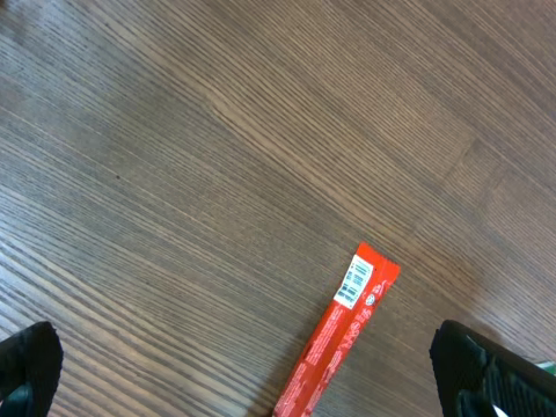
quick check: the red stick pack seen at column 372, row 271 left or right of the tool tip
Right.
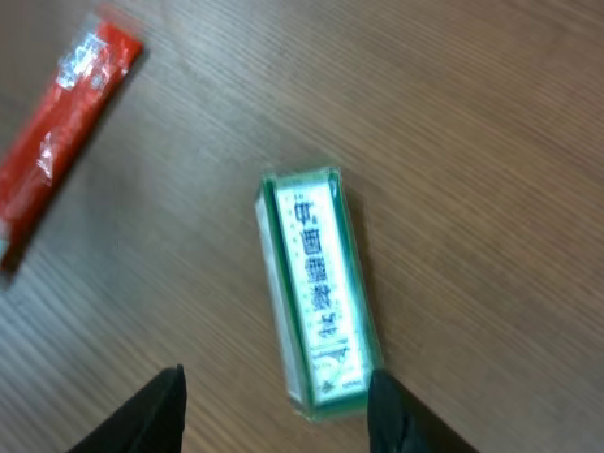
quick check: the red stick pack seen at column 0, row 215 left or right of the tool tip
Left.
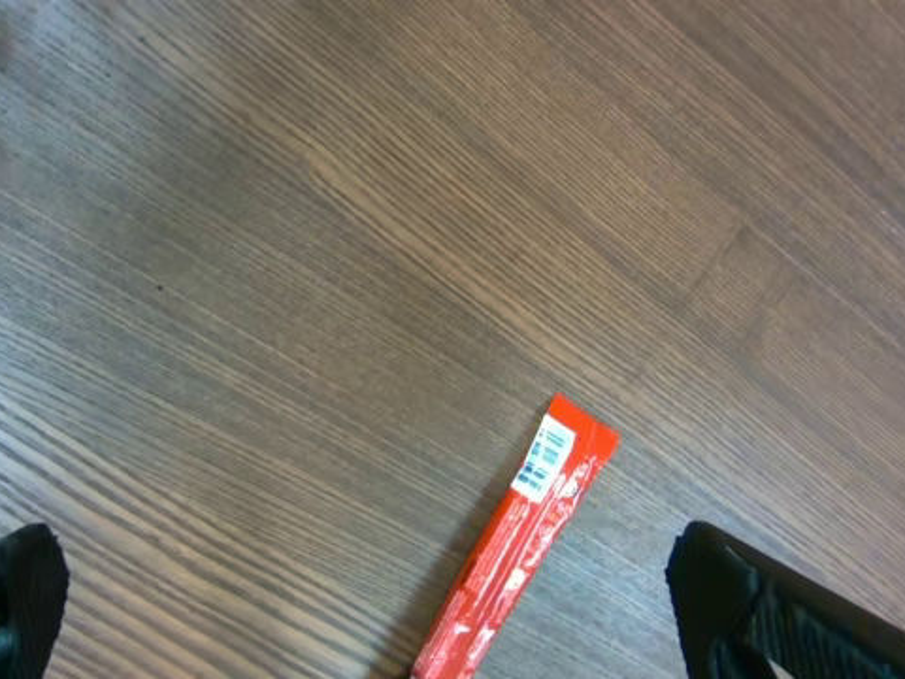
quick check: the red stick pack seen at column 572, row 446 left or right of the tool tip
Right.
